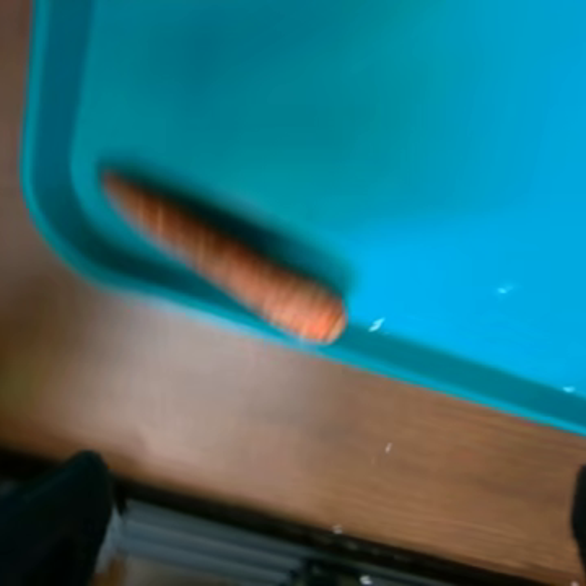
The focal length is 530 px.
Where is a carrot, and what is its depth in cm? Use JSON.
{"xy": [288, 300], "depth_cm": 23.0}
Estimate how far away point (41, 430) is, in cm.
31.4
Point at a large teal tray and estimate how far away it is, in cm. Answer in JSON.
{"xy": [557, 173], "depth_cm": 22.8}
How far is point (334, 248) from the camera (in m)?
0.246
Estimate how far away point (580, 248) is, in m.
0.249
